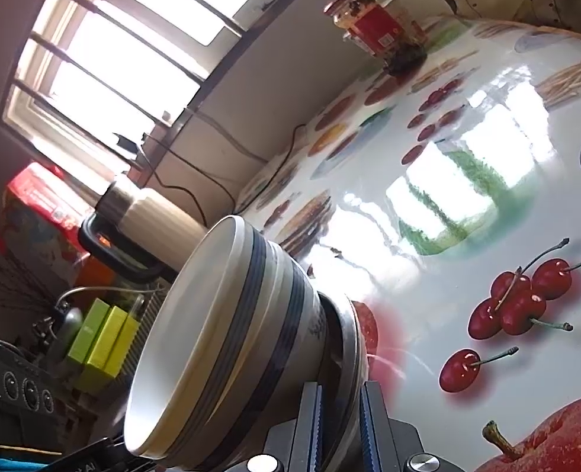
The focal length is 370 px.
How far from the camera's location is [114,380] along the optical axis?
0.640m

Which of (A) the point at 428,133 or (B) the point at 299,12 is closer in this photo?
(A) the point at 428,133

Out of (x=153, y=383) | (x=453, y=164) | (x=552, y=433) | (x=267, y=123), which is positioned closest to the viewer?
(x=552, y=433)

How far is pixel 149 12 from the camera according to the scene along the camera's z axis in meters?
0.681

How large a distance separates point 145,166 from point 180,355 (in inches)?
30.20

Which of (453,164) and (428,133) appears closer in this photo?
(453,164)

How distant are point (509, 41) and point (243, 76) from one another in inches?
21.62

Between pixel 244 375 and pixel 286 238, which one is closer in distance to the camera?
pixel 244 375

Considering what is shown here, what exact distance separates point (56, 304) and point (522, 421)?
2.844 feet

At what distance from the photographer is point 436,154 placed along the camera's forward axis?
0.238 m

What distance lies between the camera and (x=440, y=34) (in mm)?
438

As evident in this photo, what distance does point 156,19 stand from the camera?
698mm

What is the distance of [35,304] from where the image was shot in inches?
37.85

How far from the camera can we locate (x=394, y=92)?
1.343 feet

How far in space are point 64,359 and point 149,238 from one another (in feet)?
1.238

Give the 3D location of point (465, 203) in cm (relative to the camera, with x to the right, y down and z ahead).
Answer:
(9.4, -2.0, 18.2)

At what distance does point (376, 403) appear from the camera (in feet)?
0.310

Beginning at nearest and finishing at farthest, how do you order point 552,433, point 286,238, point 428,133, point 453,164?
point 552,433, point 453,164, point 428,133, point 286,238

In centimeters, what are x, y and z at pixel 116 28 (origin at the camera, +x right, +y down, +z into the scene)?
(-41.1, -49.7, 68.0)

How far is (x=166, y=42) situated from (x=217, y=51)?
12.1 centimetres

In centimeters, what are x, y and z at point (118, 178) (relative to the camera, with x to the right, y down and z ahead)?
(-32.5, -11.8, 63.3)

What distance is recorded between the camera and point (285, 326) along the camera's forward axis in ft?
0.385

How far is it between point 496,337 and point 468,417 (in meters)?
0.033
